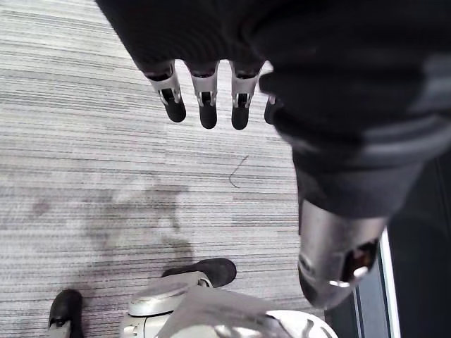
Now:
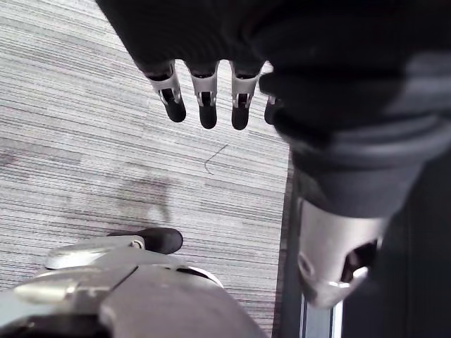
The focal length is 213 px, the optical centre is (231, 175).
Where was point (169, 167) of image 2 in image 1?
[196, 187]
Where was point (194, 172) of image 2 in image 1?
[221, 189]
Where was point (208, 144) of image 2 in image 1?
[229, 158]
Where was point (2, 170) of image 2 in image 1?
[40, 219]
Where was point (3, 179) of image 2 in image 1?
[42, 228]
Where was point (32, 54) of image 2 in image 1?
[48, 101]
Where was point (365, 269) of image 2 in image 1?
on the gripper
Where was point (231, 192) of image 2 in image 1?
[260, 202]
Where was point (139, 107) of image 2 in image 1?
[157, 134]
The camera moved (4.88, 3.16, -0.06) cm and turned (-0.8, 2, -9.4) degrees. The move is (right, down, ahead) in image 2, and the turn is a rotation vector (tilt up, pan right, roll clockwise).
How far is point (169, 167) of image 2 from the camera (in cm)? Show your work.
In image 1: (196, 187)
Lens distortion: small
With the camera's turn undone = (196, 187) rotated by (0.8, -2, 9.4) degrees = (187, 178)
Shift in x = 187 - 169 = 18 px
Pixels from centre = 187 - 231 = -44 px
Depth = (focal length · move right - pixels from centre · move ahead) / shift = (213 · 4.88 - (-44) · (-0.06)) / 18 = (1039.44 - 2.64) / 18 = 1036.8 / 18 = 57.6 cm
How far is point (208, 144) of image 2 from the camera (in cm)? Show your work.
In image 1: (229, 158)
Lens distortion: small
With the camera's turn undone = (229, 158) rotated by (0.8, -2, 9.4) degrees = (225, 154)
Shift in x = 225 - 208 = 17 px
Pixels from centre = 225 - 231 = -6 px
Depth = (focal length · move right - pixels from centre · move ahead) / shift = (213 · 4.88 - (-6) · (-0.06)) / 17 = (1039.44 - 0.36) / 17 = 1039.08 / 17 = 61.1 cm
